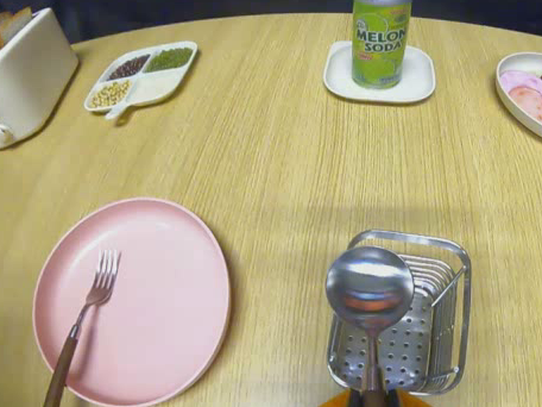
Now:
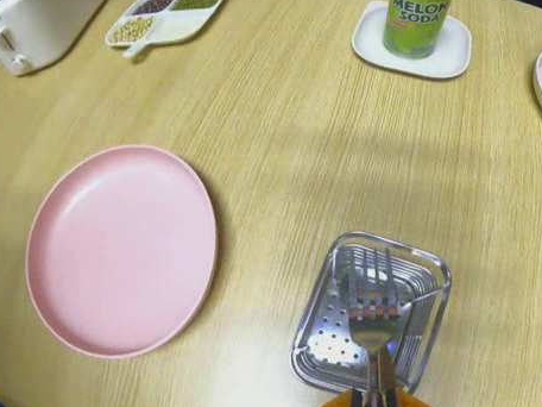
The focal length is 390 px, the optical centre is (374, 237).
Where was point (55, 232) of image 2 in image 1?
[60, 293]
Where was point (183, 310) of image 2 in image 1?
[203, 352]
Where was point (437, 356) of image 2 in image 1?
[471, 354]
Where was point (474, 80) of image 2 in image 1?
[444, 99]
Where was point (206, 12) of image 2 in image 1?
[179, 71]
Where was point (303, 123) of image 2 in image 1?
[291, 160]
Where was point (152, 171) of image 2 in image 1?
[153, 222]
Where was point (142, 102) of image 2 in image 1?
[131, 160]
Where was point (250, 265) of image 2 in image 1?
[264, 301]
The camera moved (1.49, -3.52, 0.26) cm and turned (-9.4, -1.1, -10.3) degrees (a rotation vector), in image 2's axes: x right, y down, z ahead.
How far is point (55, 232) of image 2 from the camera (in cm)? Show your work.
Match in image 1: (60, 293)
Lens distortion: too large to triangulate
Depth by eye ≈ 27.8 cm
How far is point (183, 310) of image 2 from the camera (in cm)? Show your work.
Match in image 1: (203, 352)
Lens distortion: too large to triangulate
Depth by eye ≈ 27.5 cm
